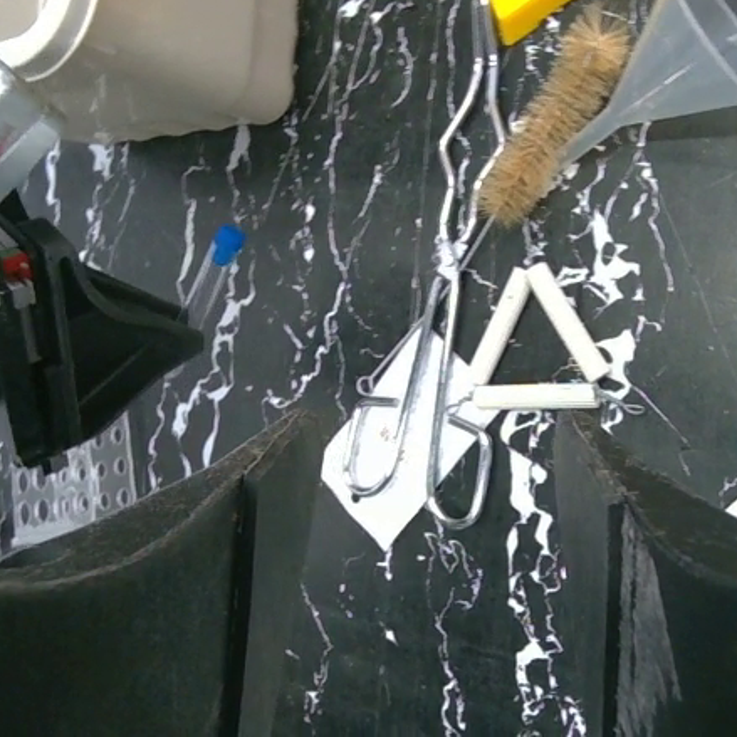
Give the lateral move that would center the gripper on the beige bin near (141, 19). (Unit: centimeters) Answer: Roughly 11.8cm left.
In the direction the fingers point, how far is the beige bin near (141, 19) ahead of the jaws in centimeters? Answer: Something like 19.7cm.
